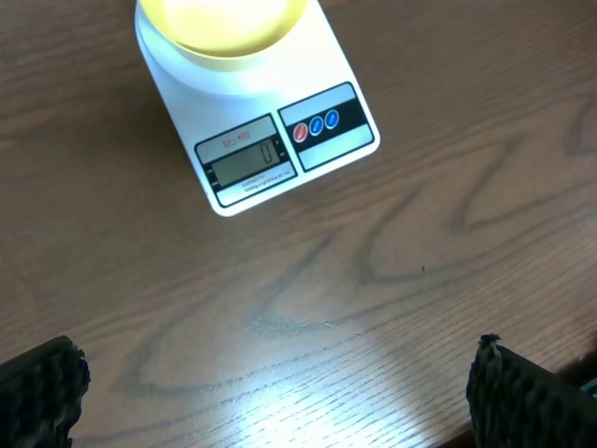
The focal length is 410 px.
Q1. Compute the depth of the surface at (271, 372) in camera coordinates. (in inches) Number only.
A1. 12.8

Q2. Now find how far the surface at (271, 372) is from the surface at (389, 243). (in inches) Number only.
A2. 5.7

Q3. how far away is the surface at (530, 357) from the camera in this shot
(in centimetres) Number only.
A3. 35.6

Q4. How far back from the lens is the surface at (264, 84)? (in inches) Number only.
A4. 12.4

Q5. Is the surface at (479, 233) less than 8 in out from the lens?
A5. no

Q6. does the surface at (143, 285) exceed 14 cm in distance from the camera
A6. yes

